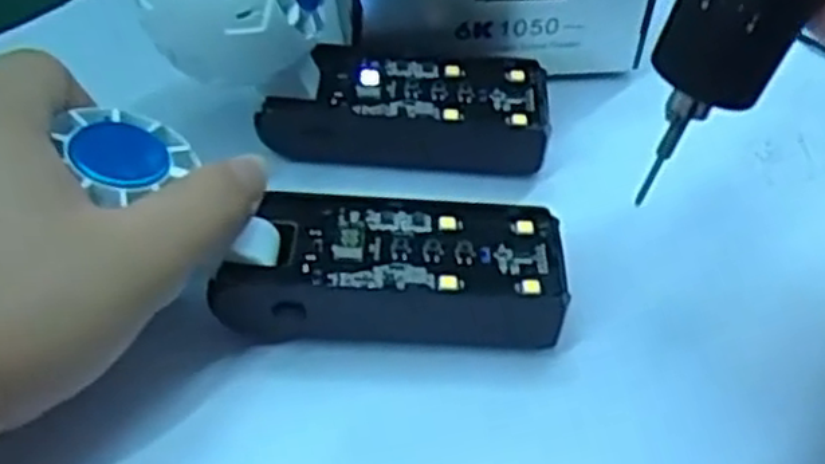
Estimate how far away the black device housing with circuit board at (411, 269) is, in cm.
29.6
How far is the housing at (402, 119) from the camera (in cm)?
36.2
